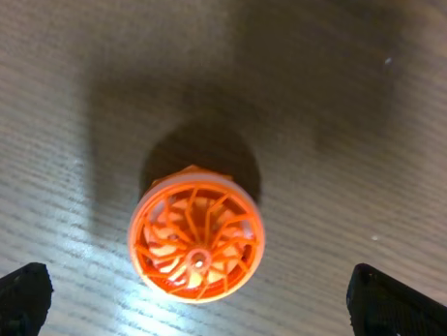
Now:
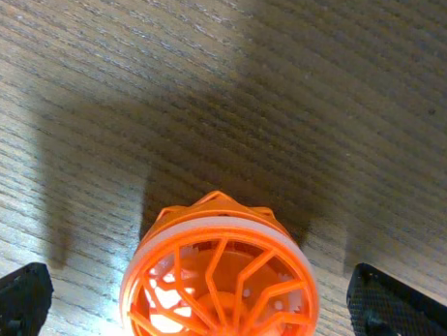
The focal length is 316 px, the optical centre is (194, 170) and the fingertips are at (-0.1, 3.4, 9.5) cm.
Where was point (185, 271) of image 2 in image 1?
[172, 214]
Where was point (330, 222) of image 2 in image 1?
[273, 185]
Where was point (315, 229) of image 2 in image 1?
[264, 191]
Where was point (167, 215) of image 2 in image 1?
[159, 179]
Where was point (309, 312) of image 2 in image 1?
[256, 237]
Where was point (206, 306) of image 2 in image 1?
[187, 234]
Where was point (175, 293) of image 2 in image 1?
[166, 229]
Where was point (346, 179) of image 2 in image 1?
[282, 153]
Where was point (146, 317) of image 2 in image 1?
[146, 248]
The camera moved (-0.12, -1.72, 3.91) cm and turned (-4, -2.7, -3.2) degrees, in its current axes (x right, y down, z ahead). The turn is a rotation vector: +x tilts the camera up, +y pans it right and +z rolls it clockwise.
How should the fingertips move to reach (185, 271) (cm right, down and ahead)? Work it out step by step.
Same point in image 1: (172, 214)
Lens distortion: small
Corrected for the turn = (172, 214) rotated by (4, 2.7, 3.2) degrees = (185, 191)
Shift in y = 191 - 271 = -80 px
Pixels from centre = 191 - 170 = 21 px
Depth = (focal length * move down - pixels from centre * move ahead) / shift = (316 * (-1.72) - 21 * 3.91) / (-80) = (-543.52 - 82.11) / (-80) = -625.63 / (-80) = 7.8 cm
Right of the camera = (x - centre x) * depth / focal length = (185 - 194) * 7.8 / 316 = -0.2 cm
Down from the camera = (y - centre y) * depth / focal length = (271 - 170) * 7.8 / 316 = 2.5 cm
From the fingertips = (right, down, depth) - fingertips = (-0.2, 2.5, 7.8) - (-0.1, 3.4, 9.5) = (-0.1, -0.9, -1.7) cm
Between the fingers? maybe
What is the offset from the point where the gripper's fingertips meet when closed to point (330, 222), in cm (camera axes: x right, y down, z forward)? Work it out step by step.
Same point in image 1: (273, 185)
Lens distortion: small
Corrected for the turn = (273, 185) rotated by (4, 2.7, 3.2) degrees = (289, 168)
Shift in y = 168 - 222 = -54 px
Pixels from centre = 168 - 170 = -2 px
Depth = (focal length * move down - pixels from centre * move ahead) / shift = (316 * (-1.72) - (-2) * 3.91) / (-54) = (-543.52 - (-7.82)) / (-54) = -535.7 / (-54) = 9.9 cm
Right of the camera = (x - centre x) * depth / focal length = (330 - 194) * 9.9 / 316 = 4.3 cm
Down from the camera = (y - centre y) * depth / focal length = (222 - 170) * 9.9 / 316 = 1.6 cm
From the fingertips = (right, down, depth) - fingertips = (4.3, 1.6, 9.9) - (-0.1, 3.4, 9.5) = (4.4, -1.8, 0.4) cm
Between the fingers? maybe
